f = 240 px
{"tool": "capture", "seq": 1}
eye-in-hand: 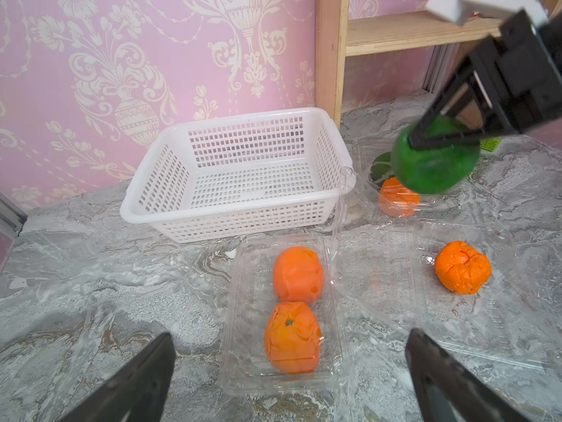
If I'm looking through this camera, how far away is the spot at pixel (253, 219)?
38.1 centimeters
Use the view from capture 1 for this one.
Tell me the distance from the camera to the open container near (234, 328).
32.9 centimeters
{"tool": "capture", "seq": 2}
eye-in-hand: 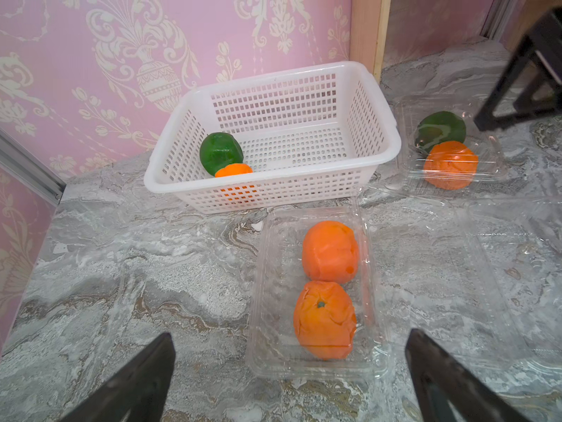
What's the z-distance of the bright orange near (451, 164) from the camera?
32.1 centimeters
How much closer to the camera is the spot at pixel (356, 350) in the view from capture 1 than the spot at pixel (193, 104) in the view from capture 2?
18.1 centimeters
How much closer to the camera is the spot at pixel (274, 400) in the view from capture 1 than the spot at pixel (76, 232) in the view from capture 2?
18.4 centimeters
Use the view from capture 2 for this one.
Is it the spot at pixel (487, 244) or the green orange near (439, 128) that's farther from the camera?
the green orange near (439, 128)
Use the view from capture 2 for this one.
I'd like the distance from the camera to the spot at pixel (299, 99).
47.4 centimeters
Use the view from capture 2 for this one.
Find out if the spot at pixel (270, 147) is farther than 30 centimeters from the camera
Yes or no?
yes
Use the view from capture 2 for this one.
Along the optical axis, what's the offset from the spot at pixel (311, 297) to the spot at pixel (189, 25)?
21.6 centimeters
